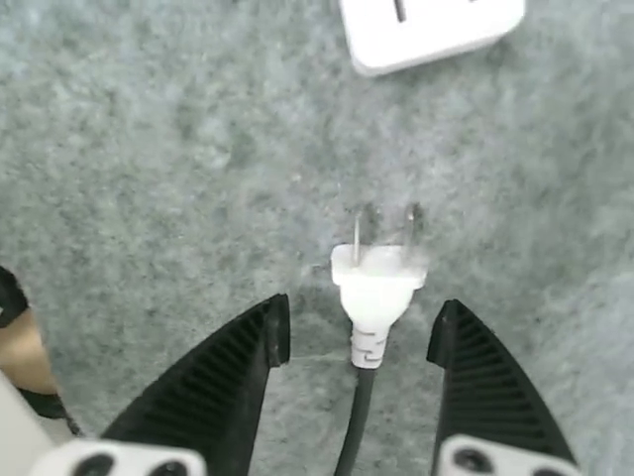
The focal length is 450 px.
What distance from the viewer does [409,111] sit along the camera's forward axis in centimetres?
12.0

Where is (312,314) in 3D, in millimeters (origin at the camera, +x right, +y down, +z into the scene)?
(0, 25, 147)

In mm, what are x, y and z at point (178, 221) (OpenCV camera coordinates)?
(-39, -4, 130)

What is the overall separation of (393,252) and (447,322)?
0.03 metres

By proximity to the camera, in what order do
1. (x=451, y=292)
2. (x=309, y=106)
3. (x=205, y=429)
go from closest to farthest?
(x=205, y=429), (x=309, y=106), (x=451, y=292)

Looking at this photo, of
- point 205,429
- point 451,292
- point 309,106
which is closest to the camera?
point 205,429

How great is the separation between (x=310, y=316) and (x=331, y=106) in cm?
6.7

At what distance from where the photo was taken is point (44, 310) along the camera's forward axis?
0.14m

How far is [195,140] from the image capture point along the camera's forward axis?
0.12m

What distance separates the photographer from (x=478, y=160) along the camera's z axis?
4.98 inches

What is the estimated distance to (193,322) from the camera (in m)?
0.14

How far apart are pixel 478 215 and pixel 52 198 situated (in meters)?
0.12

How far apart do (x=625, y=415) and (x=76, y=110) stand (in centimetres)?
20.3

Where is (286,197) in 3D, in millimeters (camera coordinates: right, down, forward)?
(-7, -11, 129)

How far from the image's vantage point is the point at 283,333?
125 millimetres

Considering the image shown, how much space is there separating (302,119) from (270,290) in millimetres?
54

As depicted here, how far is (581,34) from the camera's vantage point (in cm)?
11.4

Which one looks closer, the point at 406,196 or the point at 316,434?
the point at 406,196

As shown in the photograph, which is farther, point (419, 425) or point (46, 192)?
point (419, 425)

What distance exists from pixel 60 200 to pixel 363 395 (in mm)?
109

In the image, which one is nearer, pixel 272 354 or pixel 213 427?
pixel 213 427

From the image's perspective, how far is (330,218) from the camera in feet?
0.43

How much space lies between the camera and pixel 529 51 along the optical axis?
0.12 m
